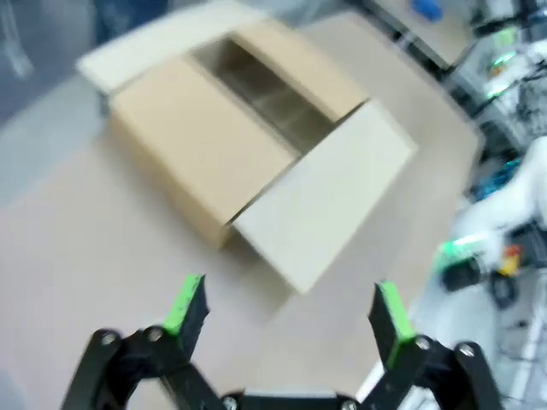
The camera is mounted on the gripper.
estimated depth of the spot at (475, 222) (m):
0.72
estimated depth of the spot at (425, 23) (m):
1.40
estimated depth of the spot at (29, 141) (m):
1.19
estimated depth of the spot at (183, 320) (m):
0.11
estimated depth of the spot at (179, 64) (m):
0.41
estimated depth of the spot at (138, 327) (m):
0.37
